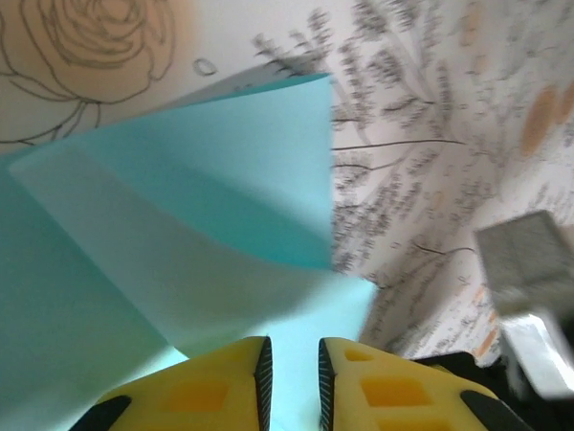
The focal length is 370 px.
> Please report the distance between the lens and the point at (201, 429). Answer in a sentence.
From the viewpoint of this photo, the point at (201, 429) is 57 mm away.
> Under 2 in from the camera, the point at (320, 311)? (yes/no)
No.
